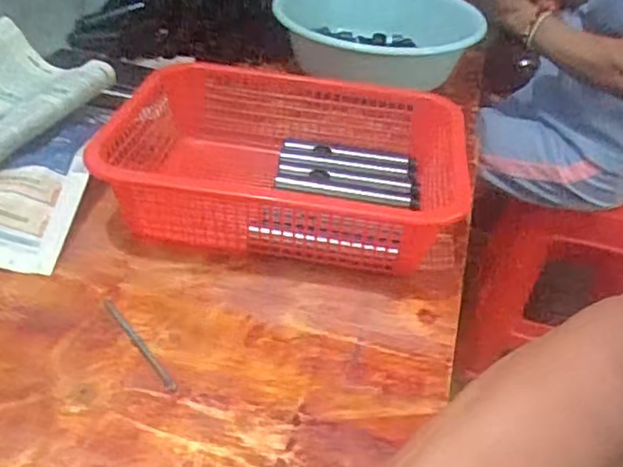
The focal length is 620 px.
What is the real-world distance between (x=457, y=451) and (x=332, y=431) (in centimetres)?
13.9

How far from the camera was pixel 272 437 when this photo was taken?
1.427 feet

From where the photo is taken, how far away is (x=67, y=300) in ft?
1.718

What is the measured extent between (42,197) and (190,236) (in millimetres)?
145

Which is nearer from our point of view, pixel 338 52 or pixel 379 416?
pixel 379 416

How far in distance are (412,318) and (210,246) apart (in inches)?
7.58

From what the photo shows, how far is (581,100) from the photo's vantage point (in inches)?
37.99

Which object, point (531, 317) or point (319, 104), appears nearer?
point (319, 104)

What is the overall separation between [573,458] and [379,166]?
0.421 m

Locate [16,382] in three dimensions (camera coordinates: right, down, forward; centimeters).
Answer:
(-21.4, 10.8, 45.4)

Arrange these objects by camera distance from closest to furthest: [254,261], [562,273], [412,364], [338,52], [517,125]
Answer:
1. [412,364]
2. [254,261]
3. [338,52]
4. [517,125]
5. [562,273]

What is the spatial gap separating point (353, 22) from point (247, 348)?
0.675 m

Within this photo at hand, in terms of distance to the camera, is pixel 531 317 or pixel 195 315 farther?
pixel 531 317

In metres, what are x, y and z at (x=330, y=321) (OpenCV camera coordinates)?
(0.016, 0.074, 0.529)

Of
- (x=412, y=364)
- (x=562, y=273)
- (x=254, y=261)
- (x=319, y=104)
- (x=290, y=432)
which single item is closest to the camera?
(x=290, y=432)

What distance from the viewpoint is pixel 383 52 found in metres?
0.783

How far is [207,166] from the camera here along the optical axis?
2.357 feet

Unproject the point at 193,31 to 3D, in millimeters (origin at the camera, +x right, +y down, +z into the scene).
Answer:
(-183, -313, 969)

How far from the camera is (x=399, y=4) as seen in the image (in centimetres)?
102.4

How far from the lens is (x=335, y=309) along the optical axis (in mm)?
539

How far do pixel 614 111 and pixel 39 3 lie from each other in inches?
33.18

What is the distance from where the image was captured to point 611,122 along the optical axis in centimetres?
96.6

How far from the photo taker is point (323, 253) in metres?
0.572
